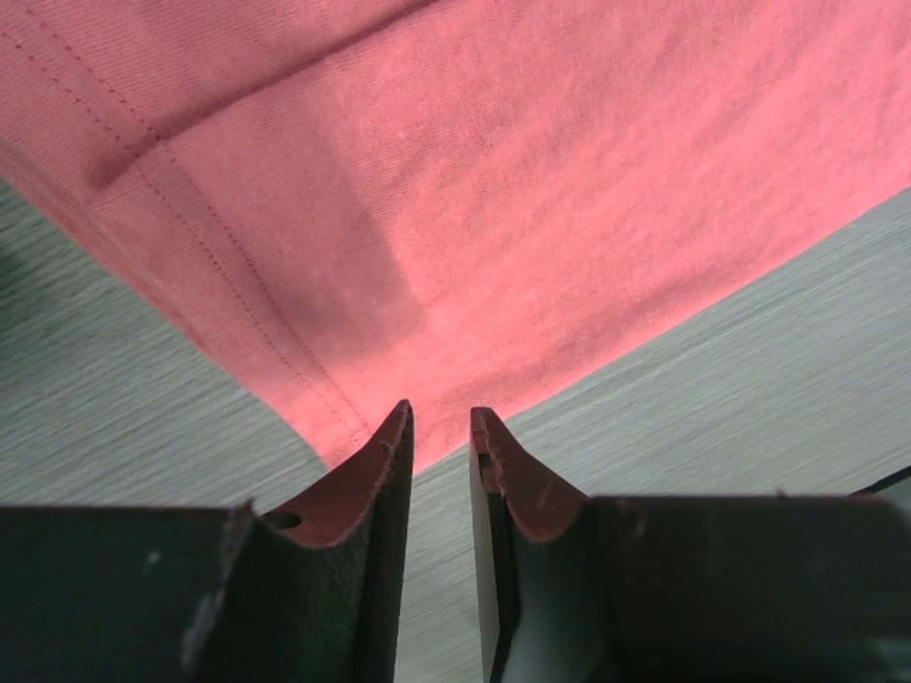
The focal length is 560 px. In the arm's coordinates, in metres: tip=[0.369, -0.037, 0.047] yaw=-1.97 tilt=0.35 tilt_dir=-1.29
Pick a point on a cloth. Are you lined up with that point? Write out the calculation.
Cloth: pixel (444, 205)
Going straight down, the gripper lands at: (416, 343)
Gap right in the picture ≈ 0.008 m
Gap up in the picture ≈ 0.045 m
Picture right, in the arm's axes = (cos(yaw), sin(yaw)) = (cos(-1.97), sin(-1.97)) = (-0.389, -0.921)
Picture up, in the arm's axes = (-sin(yaw), cos(yaw)) = (0.921, -0.389)
Move = gap right × picture right + gap up × picture up = 0.008 × (-0.389, -0.921) + 0.045 × (0.921, -0.389) = (0.038, -0.025) m
Goal = tip + move = (0.369, -0.037) + (0.038, -0.025) = (0.407, -0.062) m
Length of the move = √(0.038² + (-0.025)²) = 0.045 m
Lined up (within 0.02 m)? 0.045 ≥ 0.02, so no
